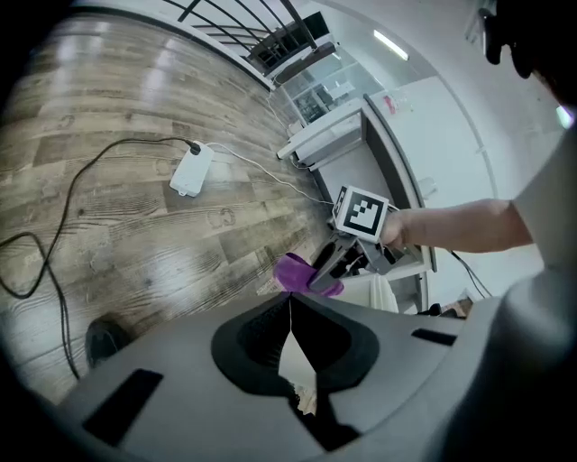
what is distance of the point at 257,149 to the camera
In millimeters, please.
774 mm
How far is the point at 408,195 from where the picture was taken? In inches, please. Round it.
25 in
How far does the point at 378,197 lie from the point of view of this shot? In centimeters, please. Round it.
17 cm
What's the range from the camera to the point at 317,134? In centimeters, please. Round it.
83 cm
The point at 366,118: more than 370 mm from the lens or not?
yes
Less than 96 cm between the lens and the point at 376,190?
no
